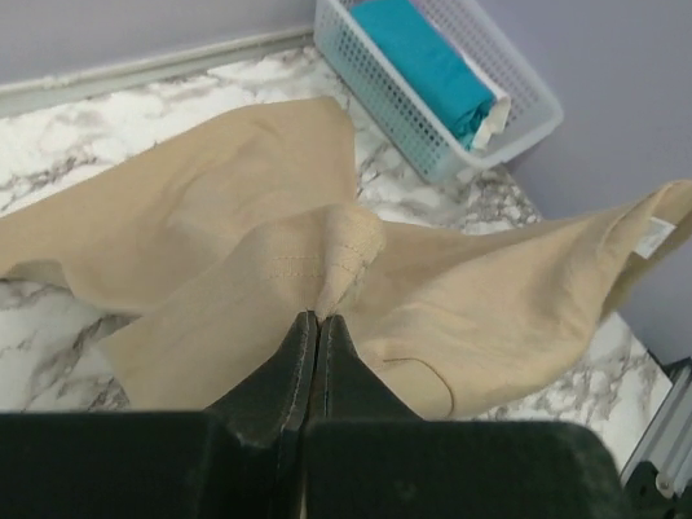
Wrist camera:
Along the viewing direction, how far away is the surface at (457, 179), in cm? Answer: About 73.3cm.
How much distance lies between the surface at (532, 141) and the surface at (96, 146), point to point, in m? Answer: About 0.531m.
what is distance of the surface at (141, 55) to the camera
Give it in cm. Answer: About 59.1cm.
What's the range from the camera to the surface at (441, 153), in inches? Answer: About 24.6in.
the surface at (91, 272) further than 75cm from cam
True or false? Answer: False.
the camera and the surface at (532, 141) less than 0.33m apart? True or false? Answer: False.
